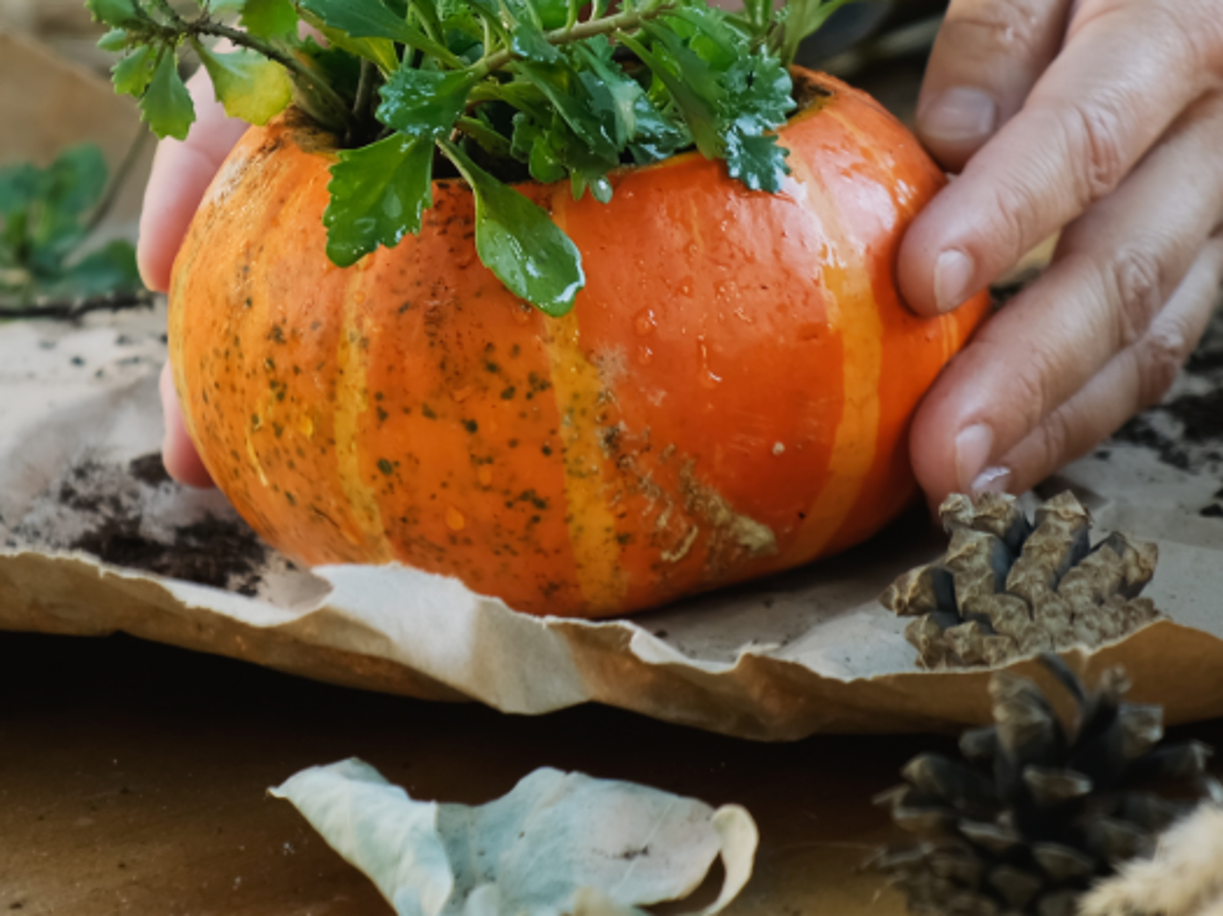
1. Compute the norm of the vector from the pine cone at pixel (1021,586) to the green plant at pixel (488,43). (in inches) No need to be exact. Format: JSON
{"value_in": 5}
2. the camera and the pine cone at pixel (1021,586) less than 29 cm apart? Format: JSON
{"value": false}
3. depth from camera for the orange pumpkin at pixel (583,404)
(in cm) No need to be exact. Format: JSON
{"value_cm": 39}
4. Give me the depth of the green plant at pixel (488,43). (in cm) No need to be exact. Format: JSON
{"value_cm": 37}
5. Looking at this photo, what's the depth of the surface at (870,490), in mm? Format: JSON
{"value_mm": 429}
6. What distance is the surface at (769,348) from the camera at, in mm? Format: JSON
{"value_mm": 402}
